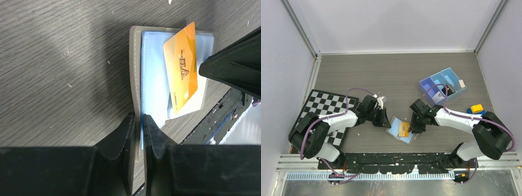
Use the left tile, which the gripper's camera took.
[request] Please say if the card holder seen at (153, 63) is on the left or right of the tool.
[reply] right
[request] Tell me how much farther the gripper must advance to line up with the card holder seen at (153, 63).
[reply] about 43 mm
